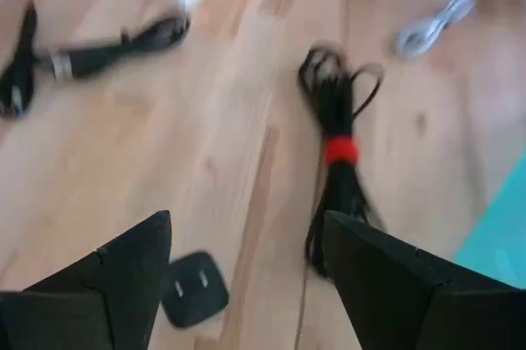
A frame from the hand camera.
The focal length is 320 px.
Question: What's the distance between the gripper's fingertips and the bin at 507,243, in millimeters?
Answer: 225 millimeters

